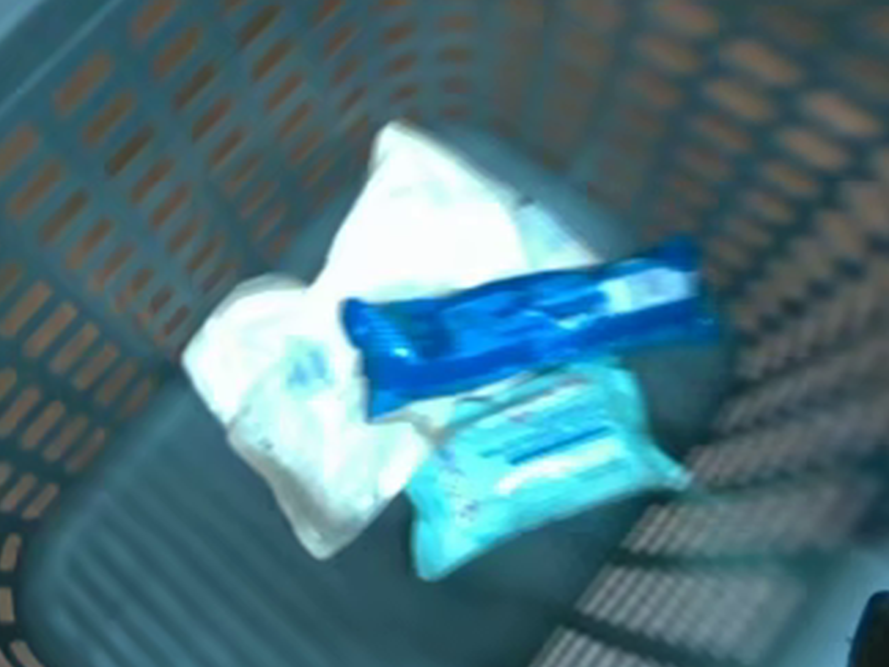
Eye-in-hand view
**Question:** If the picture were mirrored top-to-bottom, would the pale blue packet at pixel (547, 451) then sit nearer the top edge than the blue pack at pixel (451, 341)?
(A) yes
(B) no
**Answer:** A

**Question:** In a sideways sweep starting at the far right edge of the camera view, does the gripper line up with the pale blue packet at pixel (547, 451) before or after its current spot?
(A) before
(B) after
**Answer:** A

